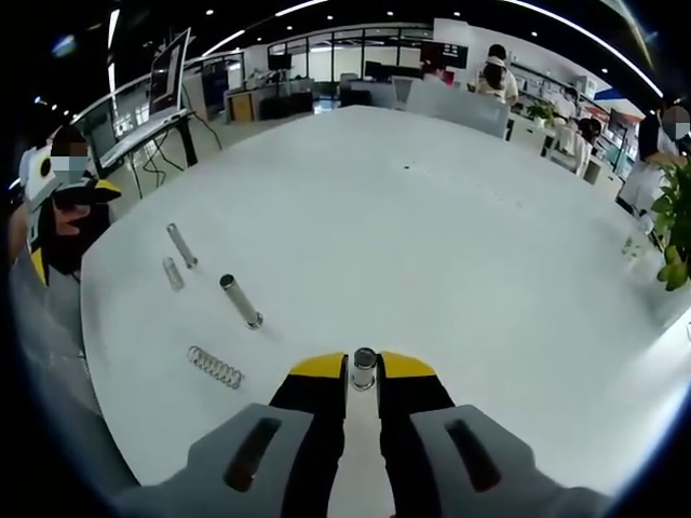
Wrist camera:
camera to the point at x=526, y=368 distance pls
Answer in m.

About 0.138 metres.

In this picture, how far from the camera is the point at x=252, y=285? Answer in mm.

It's about 204 millimetres away.

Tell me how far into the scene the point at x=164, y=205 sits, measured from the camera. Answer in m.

About 0.327 metres from the camera.

